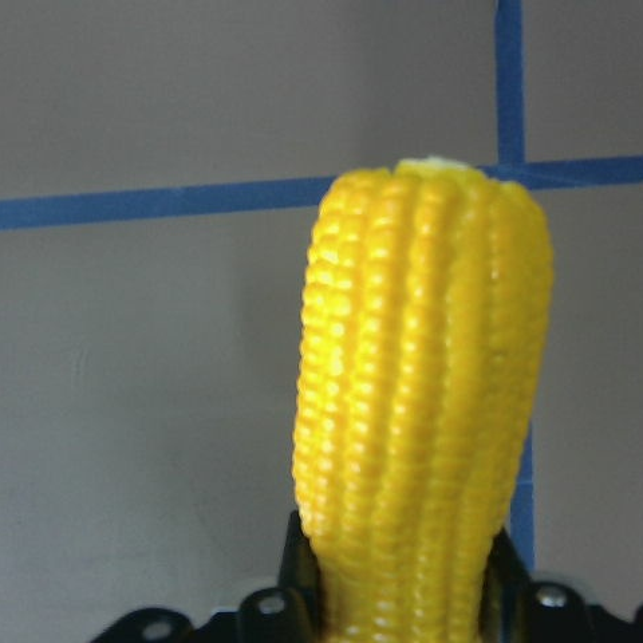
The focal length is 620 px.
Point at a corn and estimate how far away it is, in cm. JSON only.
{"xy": [429, 273], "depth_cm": 11.6}
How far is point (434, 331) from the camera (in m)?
0.117
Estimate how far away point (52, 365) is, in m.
0.216
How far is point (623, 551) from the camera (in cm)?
25.3
